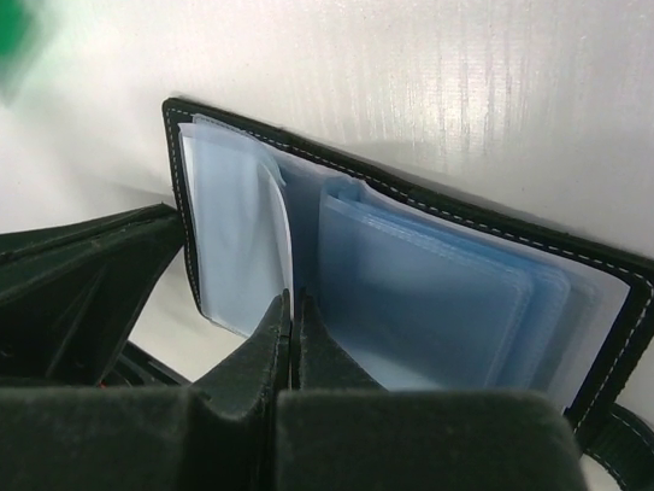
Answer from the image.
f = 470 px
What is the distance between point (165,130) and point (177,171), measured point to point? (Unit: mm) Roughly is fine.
16 millimetres.
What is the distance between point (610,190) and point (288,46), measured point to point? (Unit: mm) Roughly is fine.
84 millimetres.
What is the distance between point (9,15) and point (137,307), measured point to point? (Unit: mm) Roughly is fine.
154 millimetres.
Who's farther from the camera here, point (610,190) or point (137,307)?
Point (137,307).
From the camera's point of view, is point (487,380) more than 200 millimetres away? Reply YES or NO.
NO.
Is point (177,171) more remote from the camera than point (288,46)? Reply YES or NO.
YES.
